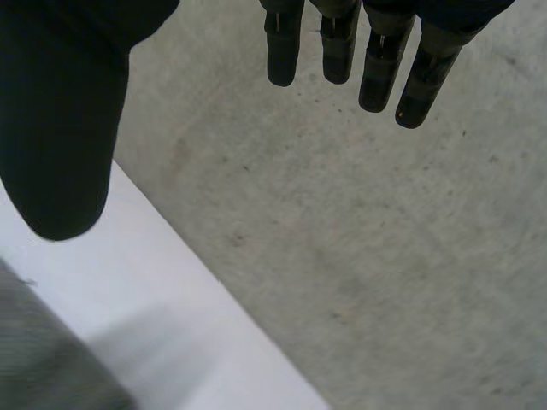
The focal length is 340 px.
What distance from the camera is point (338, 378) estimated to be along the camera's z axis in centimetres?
53.3

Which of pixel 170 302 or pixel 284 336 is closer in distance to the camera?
pixel 170 302

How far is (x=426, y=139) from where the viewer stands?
514 mm

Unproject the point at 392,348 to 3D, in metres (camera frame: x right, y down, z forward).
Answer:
(0.189, 0.227, 0.517)

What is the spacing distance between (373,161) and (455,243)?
6.83 inches

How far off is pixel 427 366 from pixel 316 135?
1.298 feet

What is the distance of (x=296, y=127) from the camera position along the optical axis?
0.555 m

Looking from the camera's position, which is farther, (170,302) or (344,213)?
(344,213)

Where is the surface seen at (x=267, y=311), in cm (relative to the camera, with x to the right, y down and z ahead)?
(-0.6, 18.1, 55.9)

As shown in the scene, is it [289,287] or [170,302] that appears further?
[289,287]

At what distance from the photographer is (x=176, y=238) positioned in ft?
1.886

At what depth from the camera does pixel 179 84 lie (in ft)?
1.970

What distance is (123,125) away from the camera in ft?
2.043

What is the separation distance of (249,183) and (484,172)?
36.1 centimetres

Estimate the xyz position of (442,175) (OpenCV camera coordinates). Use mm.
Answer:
(260, -40, 508)

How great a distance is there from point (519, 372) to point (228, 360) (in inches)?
16.47

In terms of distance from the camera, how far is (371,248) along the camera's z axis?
527 mm

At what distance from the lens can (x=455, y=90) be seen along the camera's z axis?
19.96 inches

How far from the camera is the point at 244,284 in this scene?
56.8 cm

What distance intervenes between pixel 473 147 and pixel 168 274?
483mm

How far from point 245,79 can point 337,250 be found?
1.070 feet
